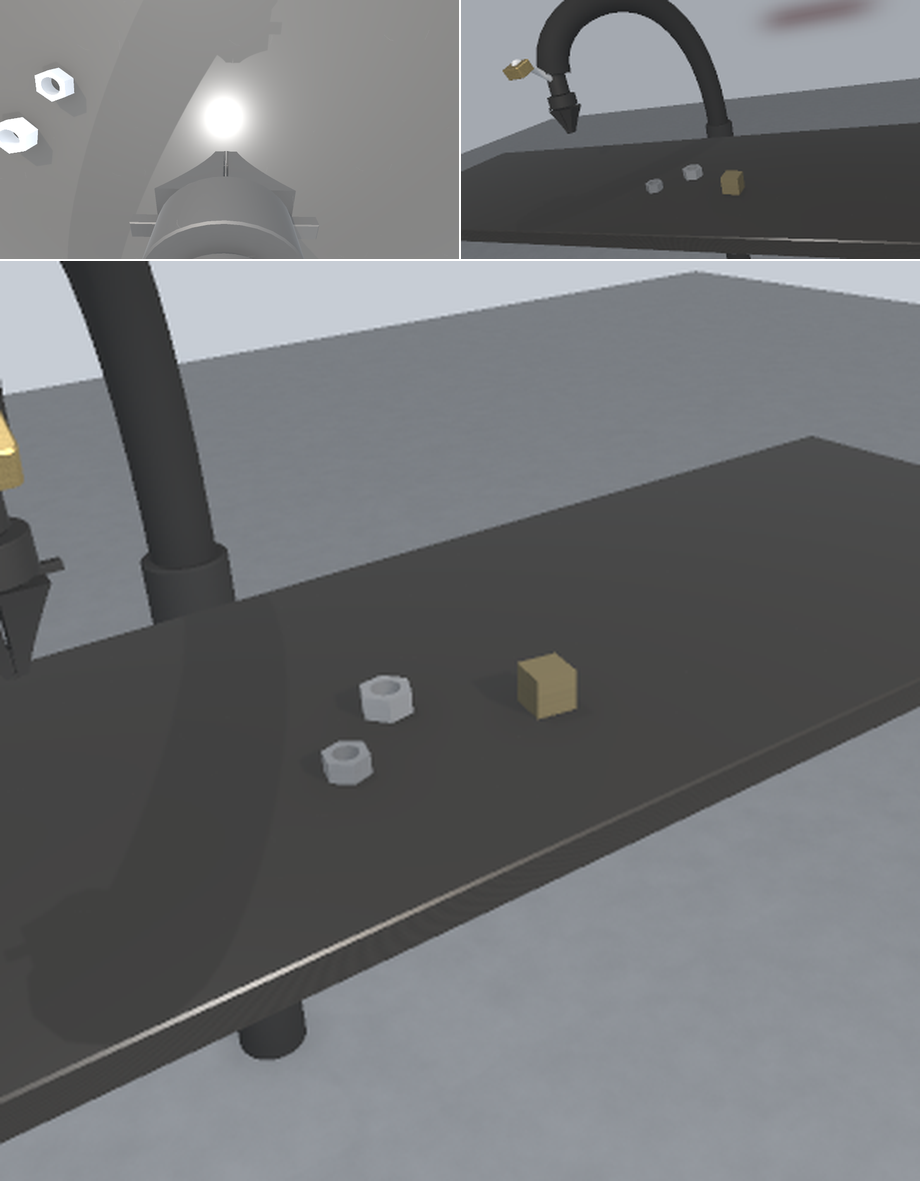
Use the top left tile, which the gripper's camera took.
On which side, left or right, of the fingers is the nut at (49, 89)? Left
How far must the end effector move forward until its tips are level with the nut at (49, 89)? 0.131 metres
